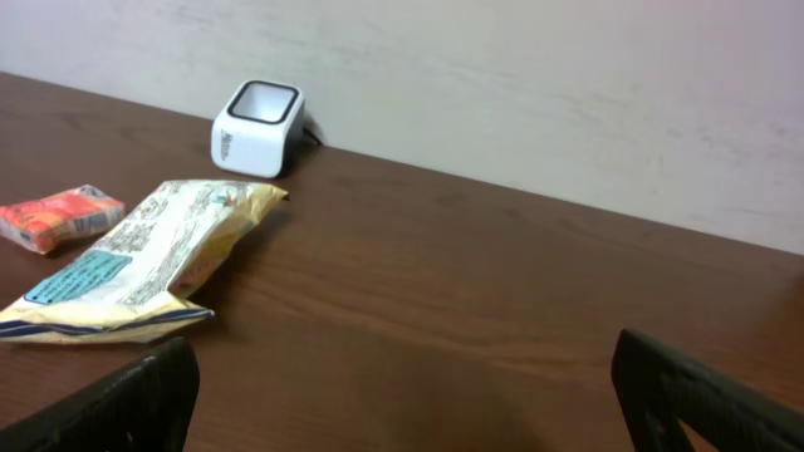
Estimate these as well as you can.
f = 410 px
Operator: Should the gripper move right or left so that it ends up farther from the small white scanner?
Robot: right
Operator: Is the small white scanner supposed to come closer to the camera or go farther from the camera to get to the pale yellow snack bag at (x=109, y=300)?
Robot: closer
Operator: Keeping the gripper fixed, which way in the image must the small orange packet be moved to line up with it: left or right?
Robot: right
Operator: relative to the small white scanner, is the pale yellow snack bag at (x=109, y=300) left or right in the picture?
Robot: left
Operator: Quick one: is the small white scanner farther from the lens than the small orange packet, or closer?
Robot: farther
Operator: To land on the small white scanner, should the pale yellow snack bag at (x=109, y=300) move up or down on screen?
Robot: up
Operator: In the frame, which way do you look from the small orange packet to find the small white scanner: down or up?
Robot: up
